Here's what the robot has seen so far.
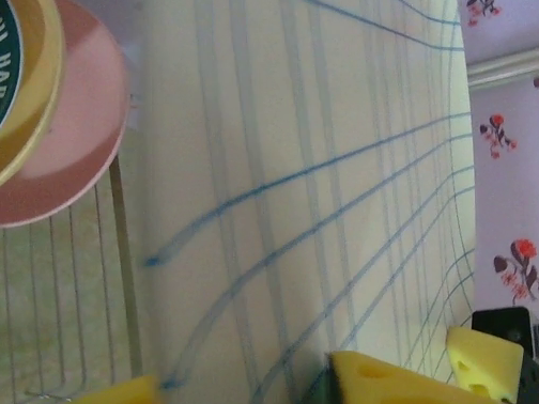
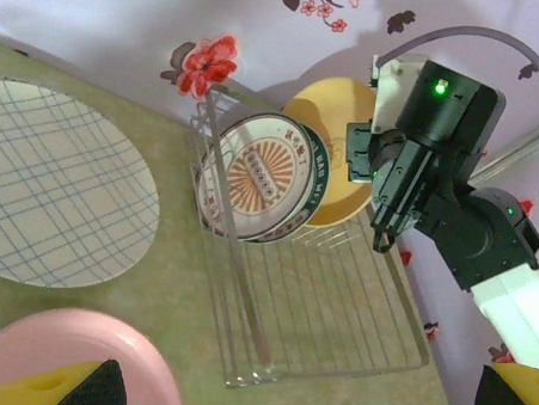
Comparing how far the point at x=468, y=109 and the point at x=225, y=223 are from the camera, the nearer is the point at x=468, y=109.
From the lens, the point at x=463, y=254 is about 34.8 cm away.
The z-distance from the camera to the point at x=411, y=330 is 85.3 cm.
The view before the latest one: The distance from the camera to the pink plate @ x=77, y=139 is 34.6 cm.
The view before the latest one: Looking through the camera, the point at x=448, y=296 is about 22.1 cm away.
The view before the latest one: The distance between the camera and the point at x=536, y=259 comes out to 58.8 cm.
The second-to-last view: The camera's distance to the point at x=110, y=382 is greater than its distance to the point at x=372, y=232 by 39.6 cm.
